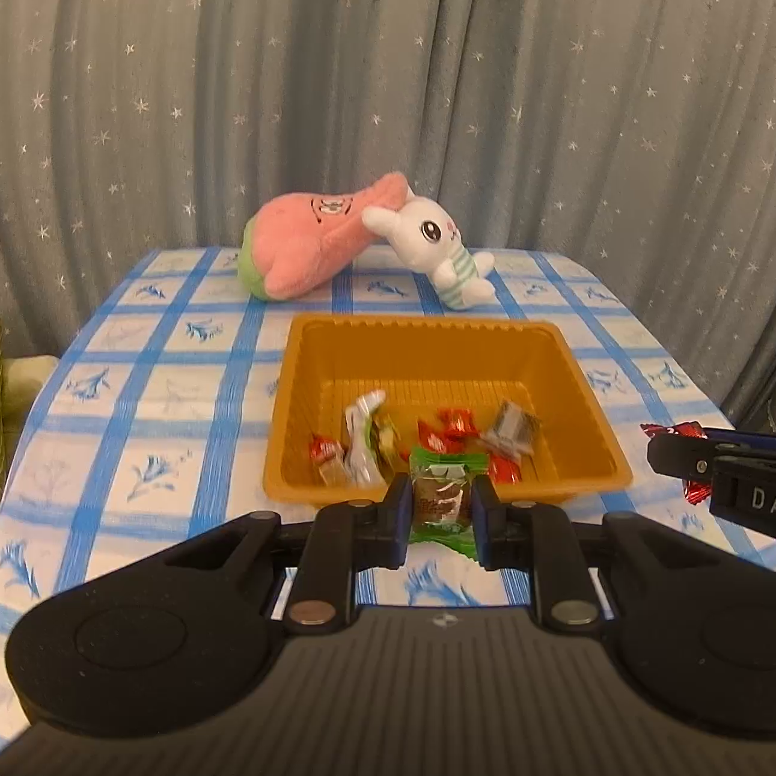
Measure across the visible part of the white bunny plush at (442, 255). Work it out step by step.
Actual size: about 16.9 cm
Edges: (396, 210), (492, 303)
Size in pixels = sqrt((492 - 396)^2 + (303 - 210)^2) = 134 px
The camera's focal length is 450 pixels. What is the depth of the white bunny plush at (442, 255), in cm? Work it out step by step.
Depth = focal length * actual size / size in pixels = 450 * 16.9 / 134 = 56.8 cm
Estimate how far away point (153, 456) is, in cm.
33.9
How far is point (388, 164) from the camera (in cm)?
66.7
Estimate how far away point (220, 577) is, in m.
0.065
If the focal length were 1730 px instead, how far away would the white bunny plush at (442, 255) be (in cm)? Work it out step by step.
Depth = focal length * actual size / size in pixels = 1730 * 16.9 / 134 = 218.2 cm
